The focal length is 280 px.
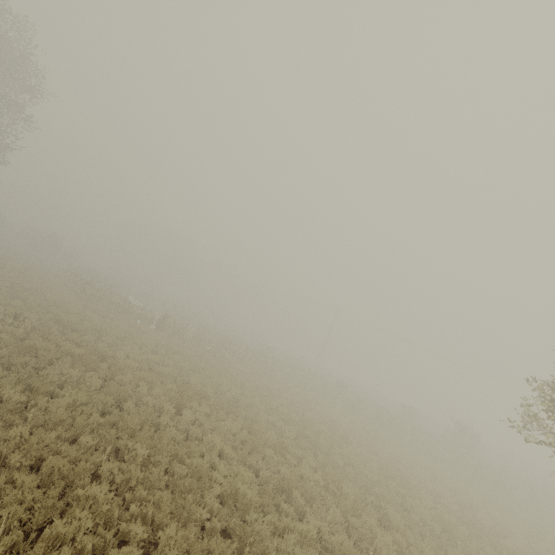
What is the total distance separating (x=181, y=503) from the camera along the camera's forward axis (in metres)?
6.64

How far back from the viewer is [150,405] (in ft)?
34.0

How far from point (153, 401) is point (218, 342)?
613 inches

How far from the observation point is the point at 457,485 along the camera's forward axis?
52.7 ft

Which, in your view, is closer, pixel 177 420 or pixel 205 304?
pixel 177 420

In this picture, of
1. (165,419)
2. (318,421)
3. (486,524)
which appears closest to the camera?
(165,419)

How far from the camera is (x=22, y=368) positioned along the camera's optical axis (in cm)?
913

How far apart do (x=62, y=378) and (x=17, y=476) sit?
190 inches

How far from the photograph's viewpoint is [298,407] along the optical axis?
18.8m

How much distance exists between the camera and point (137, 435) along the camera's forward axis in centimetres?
839

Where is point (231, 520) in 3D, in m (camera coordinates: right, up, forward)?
(-1.11, -5.94, 6.78)

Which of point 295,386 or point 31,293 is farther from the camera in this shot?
point 295,386

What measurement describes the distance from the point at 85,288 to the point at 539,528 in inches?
1370

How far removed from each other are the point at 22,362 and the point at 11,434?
398cm

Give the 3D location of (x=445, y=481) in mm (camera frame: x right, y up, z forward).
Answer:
(10317, -12557, 17062)

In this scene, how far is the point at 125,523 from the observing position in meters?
5.44

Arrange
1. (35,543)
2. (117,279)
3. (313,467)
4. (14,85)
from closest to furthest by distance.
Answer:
(35,543) → (313,467) → (14,85) → (117,279)

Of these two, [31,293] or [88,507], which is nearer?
[88,507]

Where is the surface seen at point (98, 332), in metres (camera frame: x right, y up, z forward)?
(-10.02, -3.08, 15.53)

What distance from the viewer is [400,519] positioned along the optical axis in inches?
362
